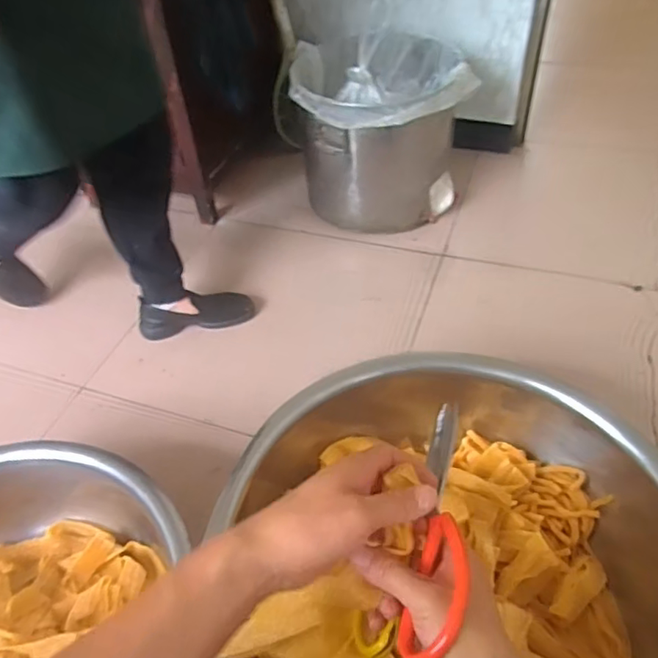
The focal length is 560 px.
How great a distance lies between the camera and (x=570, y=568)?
79.4cm

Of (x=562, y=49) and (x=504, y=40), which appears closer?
(x=504, y=40)

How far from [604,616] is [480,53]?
1.429 meters

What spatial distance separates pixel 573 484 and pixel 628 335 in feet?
1.580

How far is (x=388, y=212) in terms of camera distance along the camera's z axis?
56.99 inches

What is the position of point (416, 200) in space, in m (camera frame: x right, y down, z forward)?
(0.221, -0.328, 1.427)

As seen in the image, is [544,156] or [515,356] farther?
[544,156]

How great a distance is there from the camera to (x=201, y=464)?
98.1 cm

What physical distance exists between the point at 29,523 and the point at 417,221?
1097mm

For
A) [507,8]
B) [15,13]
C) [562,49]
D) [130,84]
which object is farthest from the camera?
[562,49]

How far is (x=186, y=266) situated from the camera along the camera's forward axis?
1.345 metres

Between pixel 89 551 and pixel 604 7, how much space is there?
2.242m

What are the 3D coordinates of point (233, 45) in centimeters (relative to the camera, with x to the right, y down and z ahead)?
(-22.2, -65.6, 130.2)

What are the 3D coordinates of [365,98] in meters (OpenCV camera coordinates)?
(0.084, -0.532, 1.298)

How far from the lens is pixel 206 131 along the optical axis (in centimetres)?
137.2

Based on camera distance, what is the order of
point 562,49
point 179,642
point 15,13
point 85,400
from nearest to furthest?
point 179,642, point 15,13, point 85,400, point 562,49

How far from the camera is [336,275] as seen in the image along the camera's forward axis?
139.7 cm

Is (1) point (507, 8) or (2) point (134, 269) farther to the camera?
(1) point (507, 8)

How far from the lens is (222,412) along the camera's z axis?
1.058m

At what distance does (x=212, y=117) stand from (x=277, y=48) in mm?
404

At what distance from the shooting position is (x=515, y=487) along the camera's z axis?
0.860m

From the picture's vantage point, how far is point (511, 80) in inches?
63.54

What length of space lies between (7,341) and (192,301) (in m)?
0.506
